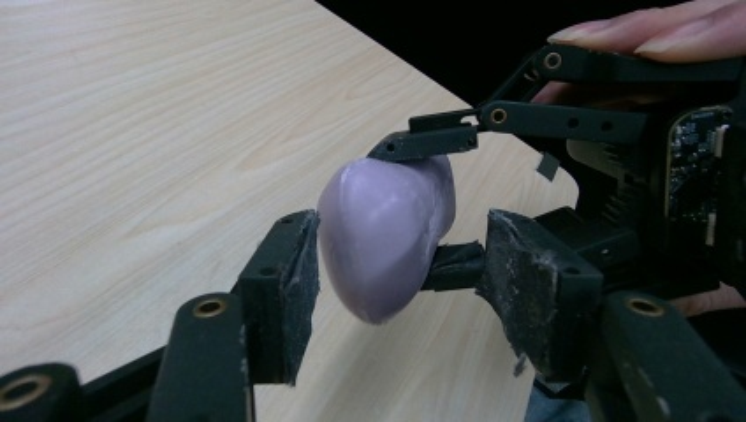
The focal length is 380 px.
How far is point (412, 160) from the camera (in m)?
0.146
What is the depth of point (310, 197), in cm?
29.1
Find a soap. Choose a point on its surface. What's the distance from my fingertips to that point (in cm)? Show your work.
Where the fingertips would meet: at (405, 236), depth ≈ 11.4 cm
Soap: at (387, 232), depth ≈ 11.6 cm
Forward = object depth − fingertip depth = 11.6 − 11.4 = 0.2 cm
Right of the fingertips ≈ -0.5 cm
Down from the fingertips ≈ -0.1 cm
Straight-line distance = √(forward² + right² + down²) = √(0.2² + (-0.5)² + (-0.1)²) = 0.5 cm
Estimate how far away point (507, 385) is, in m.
0.250
